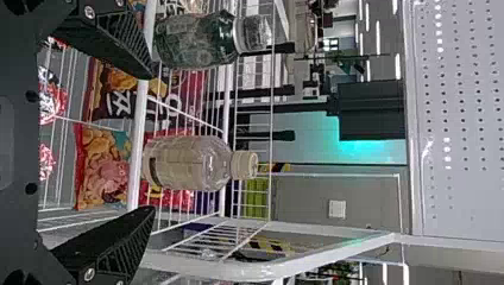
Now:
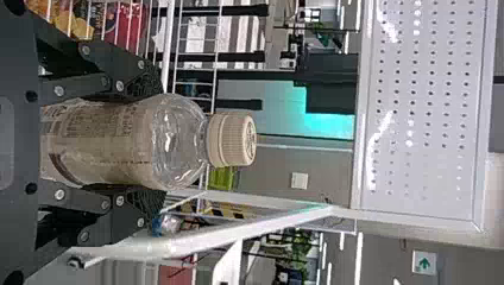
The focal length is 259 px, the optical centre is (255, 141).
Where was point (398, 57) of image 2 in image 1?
[443, 78]
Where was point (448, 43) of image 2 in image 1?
[491, 63]
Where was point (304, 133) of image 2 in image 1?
[339, 160]
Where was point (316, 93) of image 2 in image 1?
[350, 120]
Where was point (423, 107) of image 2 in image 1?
[475, 124]
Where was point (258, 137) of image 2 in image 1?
[290, 166]
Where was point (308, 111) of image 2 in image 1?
[342, 138]
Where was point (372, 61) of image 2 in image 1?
[417, 83]
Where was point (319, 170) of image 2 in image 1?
[356, 197]
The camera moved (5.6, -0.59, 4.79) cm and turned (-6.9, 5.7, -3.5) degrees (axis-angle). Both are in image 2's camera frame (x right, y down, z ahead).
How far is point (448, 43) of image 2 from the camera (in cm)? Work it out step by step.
Same point in image 1: (491, 63)
Lens distortion: small
With the camera's turn undone = (491, 63) rotated by (6.9, -5.7, 3.5) degrees = (460, 49)
Disparity in x = 460 - 448 = 12 px
Pixels from centre = 460 - 255 = 205 px
Depth = (focal length × move right - pixels from centre × move ahead) / disparity = (259 × 5.6 - 205 × 4.79) / 12 = (1450.4 - 981.95) / 12 = 468.45 / 12 = 39.0 cm
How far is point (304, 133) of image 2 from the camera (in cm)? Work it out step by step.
Same point in image 1: (339, 160)
Lens distortion: small
With the camera's turn undone = (339, 160) rotated by (6.9, -5.7, 3.5) degrees = (311, 133)
Disparity in x = 311 - 304 = 7 px, too small to triangulate
Estimated depth ≈ 208.5 cm
